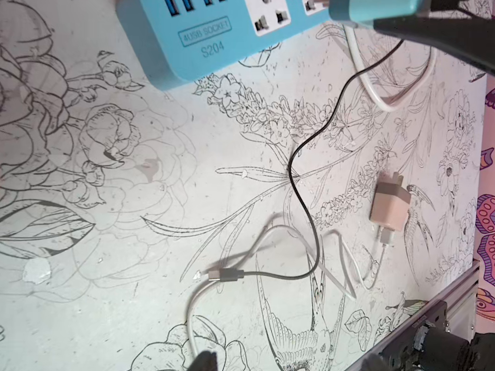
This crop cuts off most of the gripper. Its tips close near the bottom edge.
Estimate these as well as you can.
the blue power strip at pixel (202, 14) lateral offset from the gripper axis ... 4.8 centimeters to the left
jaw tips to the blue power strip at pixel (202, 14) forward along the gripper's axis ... 12.8 centimeters
